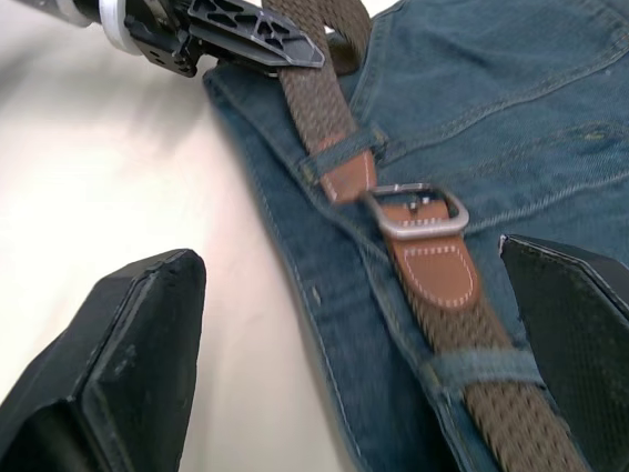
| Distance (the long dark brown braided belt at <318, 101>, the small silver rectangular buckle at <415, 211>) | 3 inches |
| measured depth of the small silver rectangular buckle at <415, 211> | 7 inches |
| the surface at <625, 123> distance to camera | 9 inches |
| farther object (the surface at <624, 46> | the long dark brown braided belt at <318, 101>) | The surface at <624, 46> |
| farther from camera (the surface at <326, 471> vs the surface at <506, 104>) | The surface at <506, 104> |
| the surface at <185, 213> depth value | 9 inches |
